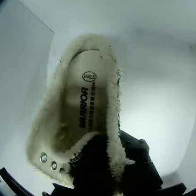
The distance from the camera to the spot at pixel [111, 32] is 12.5 cm.
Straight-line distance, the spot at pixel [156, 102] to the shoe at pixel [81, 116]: 11.3 cm.
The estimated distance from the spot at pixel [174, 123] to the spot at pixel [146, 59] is 12.3 cm.
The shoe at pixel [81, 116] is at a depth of 12.8 cm.
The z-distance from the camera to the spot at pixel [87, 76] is 12.0 cm.
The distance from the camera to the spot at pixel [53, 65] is 14.2 cm.
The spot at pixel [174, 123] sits 12.9 cm from the camera.
